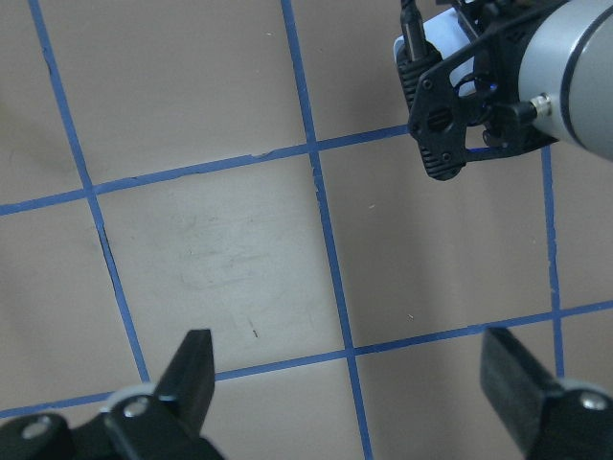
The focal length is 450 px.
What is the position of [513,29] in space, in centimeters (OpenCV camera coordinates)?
(10.8, -10.8, 24.2)

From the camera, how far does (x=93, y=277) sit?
0.494 meters

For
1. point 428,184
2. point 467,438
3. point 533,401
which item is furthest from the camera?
point 467,438

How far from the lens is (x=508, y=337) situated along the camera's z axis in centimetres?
13.2

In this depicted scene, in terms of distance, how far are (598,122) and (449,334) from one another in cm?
37.8

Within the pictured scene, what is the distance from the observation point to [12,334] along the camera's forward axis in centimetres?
50.7

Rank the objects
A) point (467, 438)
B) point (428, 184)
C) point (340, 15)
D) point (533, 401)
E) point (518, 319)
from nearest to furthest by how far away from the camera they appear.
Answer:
1. point (533, 401)
2. point (340, 15)
3. point (428, 184)
4. point (518, 319)
5. point (467, 438)

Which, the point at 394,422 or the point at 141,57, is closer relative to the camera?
the point at 141,57

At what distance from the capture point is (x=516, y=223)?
48.7 cm

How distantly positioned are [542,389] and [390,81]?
391mm

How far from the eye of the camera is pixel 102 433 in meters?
0.094

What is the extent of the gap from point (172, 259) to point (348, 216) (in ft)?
0.646

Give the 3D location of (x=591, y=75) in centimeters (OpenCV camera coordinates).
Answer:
(11.5, -6.4, 18.5)

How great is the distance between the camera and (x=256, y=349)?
20.39 inches

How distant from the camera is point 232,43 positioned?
0.440 m

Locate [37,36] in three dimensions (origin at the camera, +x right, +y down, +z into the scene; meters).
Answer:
(-0.270, -0.187, 0.435)

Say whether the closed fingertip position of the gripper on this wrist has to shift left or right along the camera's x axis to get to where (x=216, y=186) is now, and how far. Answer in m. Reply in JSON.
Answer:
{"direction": "left", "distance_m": 0.114}

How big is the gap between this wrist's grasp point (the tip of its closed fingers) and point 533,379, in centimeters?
6.5

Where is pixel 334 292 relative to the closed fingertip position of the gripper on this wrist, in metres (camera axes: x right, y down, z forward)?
(0.011, 0.033, 0.344)

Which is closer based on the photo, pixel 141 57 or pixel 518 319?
pixel 141 57

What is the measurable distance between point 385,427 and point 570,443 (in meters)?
0.508

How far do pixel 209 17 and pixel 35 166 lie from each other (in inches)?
9.28

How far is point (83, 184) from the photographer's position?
46.9 cm

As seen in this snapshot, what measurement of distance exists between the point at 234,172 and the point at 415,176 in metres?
0.191

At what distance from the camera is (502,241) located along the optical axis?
1.614 ft

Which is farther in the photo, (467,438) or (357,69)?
(467,438)

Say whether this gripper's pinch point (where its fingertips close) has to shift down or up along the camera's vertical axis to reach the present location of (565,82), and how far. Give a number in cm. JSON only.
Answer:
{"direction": "up", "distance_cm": 10.4}
